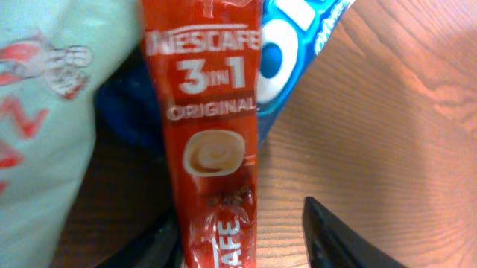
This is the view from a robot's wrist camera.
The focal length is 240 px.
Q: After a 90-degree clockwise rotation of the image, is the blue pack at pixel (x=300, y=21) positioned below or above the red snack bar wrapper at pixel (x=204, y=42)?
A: below
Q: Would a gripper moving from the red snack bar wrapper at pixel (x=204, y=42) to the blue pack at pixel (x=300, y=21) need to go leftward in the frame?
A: no
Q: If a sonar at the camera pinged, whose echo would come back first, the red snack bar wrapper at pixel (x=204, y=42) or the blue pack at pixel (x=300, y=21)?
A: the red snack bar wrapper
